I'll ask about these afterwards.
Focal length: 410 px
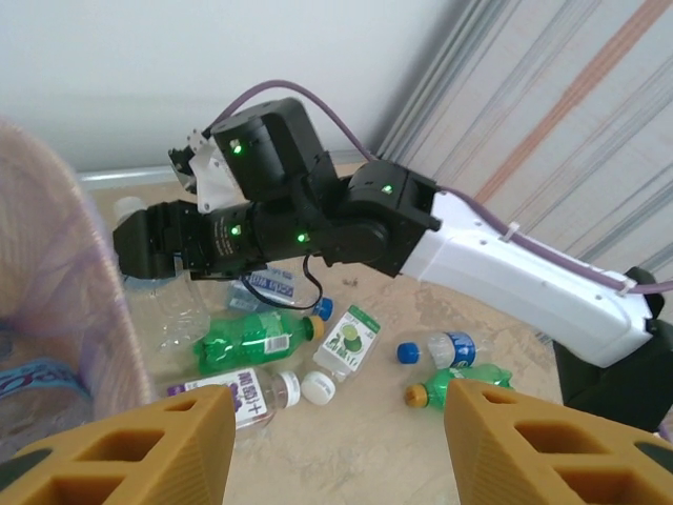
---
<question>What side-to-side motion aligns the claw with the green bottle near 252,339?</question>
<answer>left: 3.7 in</answer>
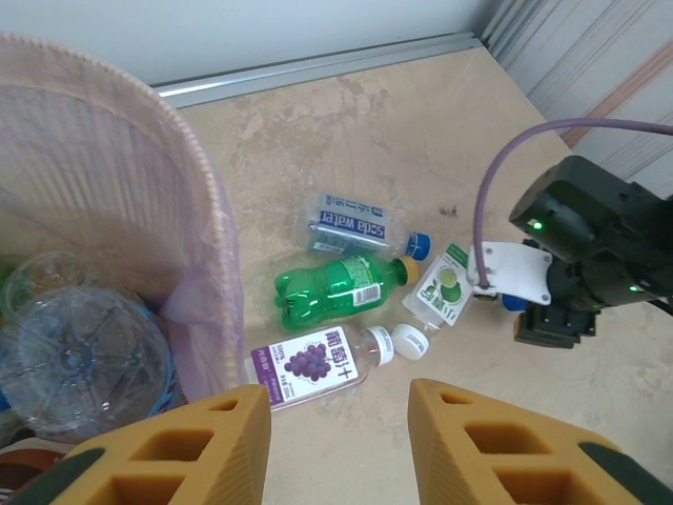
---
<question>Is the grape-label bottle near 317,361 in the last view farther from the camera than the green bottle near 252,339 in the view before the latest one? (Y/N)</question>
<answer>N</answer>
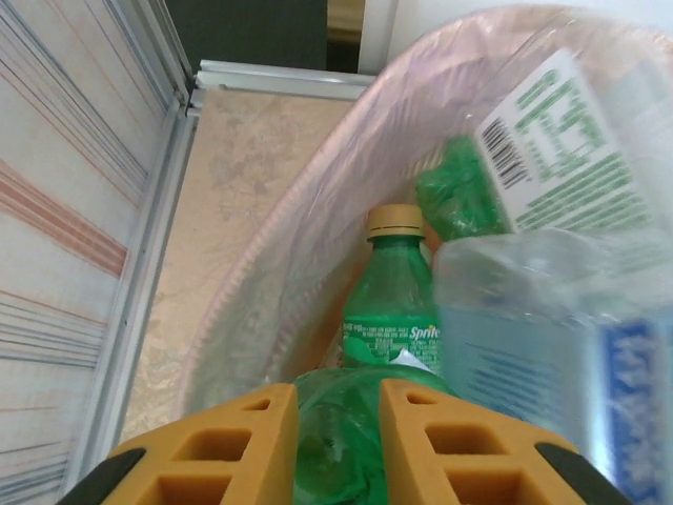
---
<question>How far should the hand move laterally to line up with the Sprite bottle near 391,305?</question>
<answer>right: 1.0 in</answer>
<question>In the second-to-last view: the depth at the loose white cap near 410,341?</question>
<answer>16.7 in</answer>
